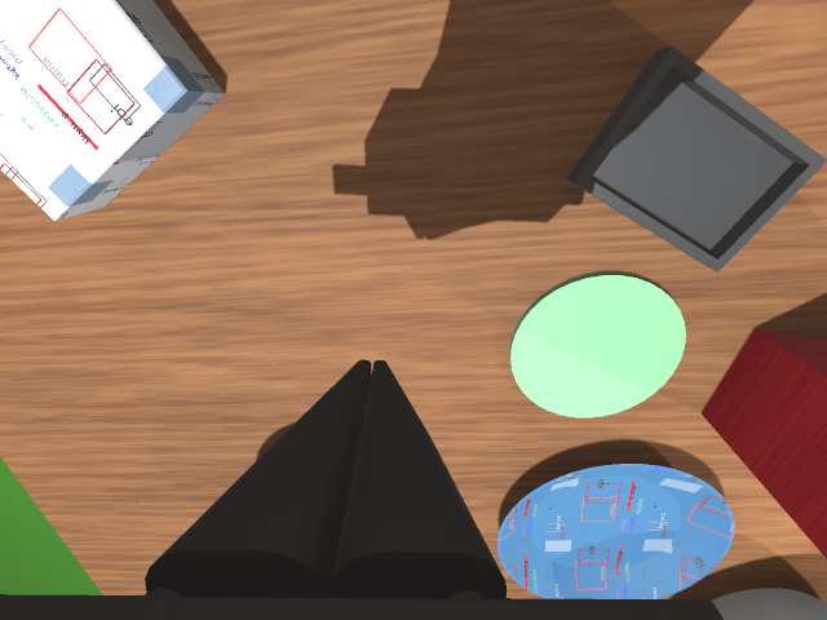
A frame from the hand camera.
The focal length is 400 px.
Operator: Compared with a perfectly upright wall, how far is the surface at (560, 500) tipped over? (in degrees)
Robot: Approximately 90 degrees
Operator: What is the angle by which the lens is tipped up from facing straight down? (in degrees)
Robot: Approximately 27 degrees
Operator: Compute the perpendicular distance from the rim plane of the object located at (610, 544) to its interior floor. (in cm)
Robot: Approximately 1.2 centimetres
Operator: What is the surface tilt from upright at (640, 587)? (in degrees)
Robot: Approximately 60 degrees
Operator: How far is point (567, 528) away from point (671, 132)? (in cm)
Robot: Approximately 24.0 centimetres
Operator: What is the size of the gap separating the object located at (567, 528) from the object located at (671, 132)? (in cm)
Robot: Approximately 11.1 centimetres
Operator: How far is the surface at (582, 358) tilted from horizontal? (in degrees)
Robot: Approximately 0 degrees
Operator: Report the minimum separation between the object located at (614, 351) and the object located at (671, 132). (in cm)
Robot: Approximately 1.8 centimetres
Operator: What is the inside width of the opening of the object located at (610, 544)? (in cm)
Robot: Approximately 13.7 centimetres
